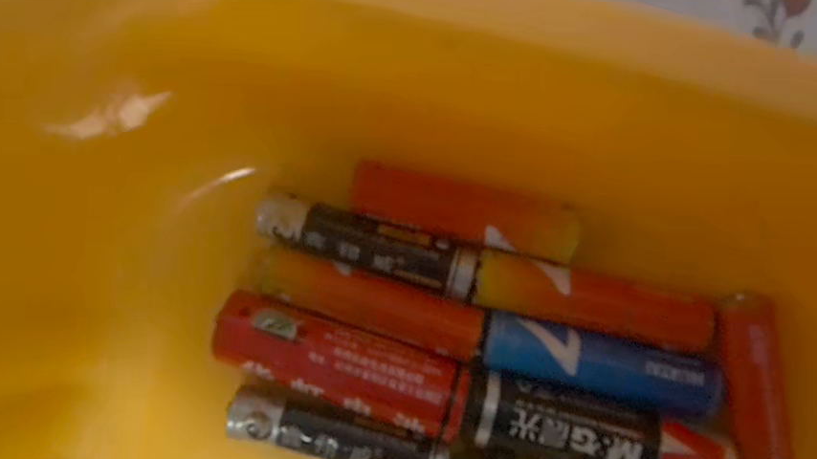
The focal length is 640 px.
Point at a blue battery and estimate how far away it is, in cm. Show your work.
Position in the image: (655, 379)
Edge pixels: (486, 336), (723, 397)
Size in pixels = √((723 − 486)² + (397 − 336)²) = 245 px
True size ≈ 4.5 cm
Distance from the camera = focal length × true size ÷ size in pixels = 640 × 4.5 ÷ 245 = 11.8 cm
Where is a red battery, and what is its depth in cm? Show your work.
Position in the image: (362, 371)
Edge pixels: (215, 323), (450, 401)
Size in pixels = √((450 − 215)² + (401 − 323)²) = 248 px
True size ≈ 4.6 cm
Distance from the camera = focal length × true size ÷ size in pixels = 640 × 4.6 ÷ 248 = 11.9 cm
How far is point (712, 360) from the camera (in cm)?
12.3
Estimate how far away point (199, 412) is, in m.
0.133
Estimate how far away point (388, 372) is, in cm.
11.8
